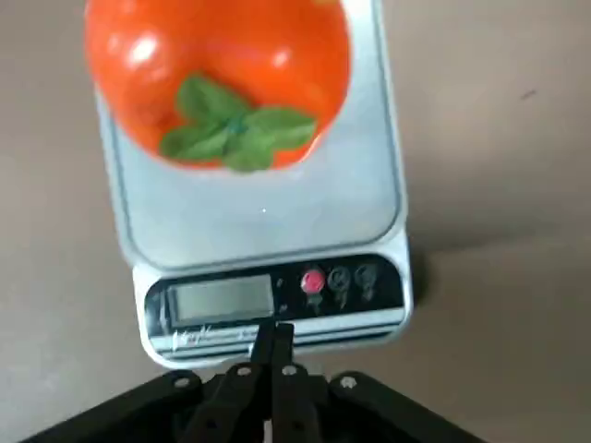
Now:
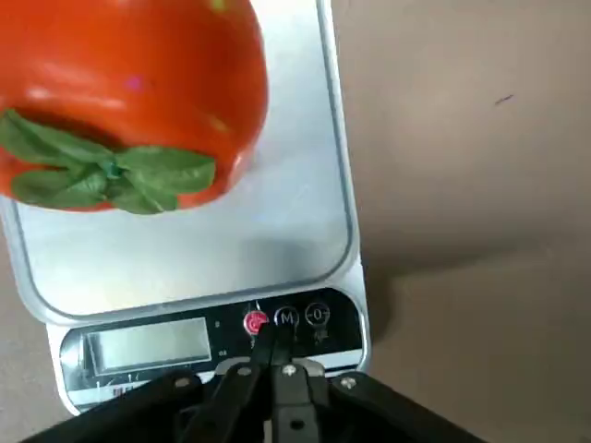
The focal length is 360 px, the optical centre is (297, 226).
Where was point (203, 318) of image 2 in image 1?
[268, 275]
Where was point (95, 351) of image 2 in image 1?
[174, 302]
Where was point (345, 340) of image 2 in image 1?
[390, 300]
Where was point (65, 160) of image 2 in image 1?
[210, 116]
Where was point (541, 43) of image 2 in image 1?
[563, 47]
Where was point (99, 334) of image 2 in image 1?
[178, 287]
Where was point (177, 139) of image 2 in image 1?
[295, 102]
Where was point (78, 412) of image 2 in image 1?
[158, 356]
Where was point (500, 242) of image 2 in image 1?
[526, 221]
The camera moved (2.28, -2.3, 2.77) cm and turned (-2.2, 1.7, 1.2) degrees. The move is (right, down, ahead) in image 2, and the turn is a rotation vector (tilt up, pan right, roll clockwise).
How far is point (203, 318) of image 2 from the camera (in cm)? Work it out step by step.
In image 1: (268, 275)
Lens distortion: small
With the camera's turn undone = (268, 275) rotated by (2.2, -1.7, -1.2) degrees = (258, 262)
Disparity in y = 262 - 318 = -56 px
Pixels from centre = 262 - 226 = 36 px
Depth = (focal length * move down - pixels from centre * move ahead) / disparity = (360 * (-2.3) - 36 * 2.77) / (-56) = (-828 - 99.72) / (-56) = -927.72 / (-56) = 16.6 cm
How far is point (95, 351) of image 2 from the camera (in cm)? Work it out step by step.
In image 1: (174, 302)
Lens distortion: small
With the camera's turn undone = (174, 302) rotated by (2.2, -1.7, -1.2) degrees = (164, 291)
Disparity in x = 164 - 95 = 69 px
Pixels from centre = 164 - 297 = -133 px
Depth = (focal length * move right - pixels from centre * move ahead) / disparity = (360 * 2.28 - (-133) * 2.77) / 69 = (820.8 - (-368.41)) / 69 = 1189.21 / 69 = 17.2 cm
